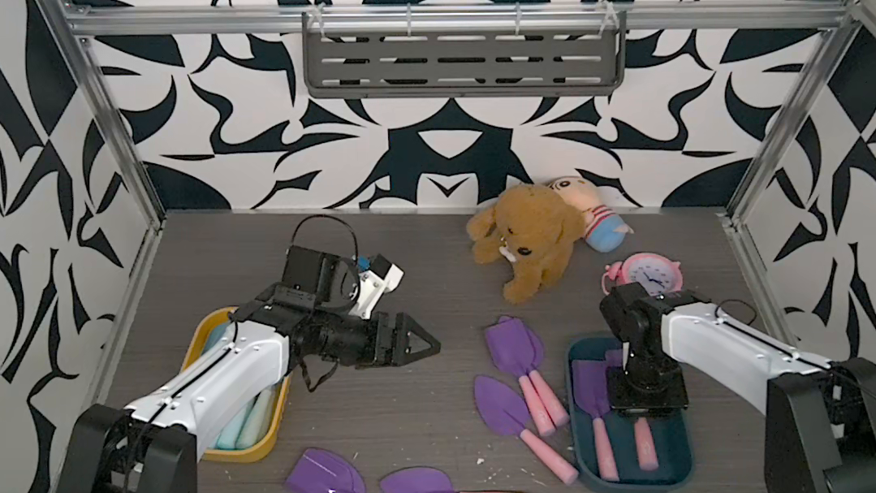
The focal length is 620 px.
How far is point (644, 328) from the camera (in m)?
0.707
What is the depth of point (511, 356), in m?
1.018
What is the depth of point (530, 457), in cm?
91.4
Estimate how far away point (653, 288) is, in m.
1.082
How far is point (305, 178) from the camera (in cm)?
120.6
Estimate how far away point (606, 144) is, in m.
1.171
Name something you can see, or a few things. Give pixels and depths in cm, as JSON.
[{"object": "small pig doll", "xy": [606, 231], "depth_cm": 111.9}, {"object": "brown plush dog", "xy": [532, 231], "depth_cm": 97.0}]
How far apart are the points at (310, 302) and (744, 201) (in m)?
0.946
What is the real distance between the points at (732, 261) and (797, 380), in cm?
73.2
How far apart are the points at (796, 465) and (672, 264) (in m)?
0.646
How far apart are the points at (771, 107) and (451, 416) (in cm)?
78.5
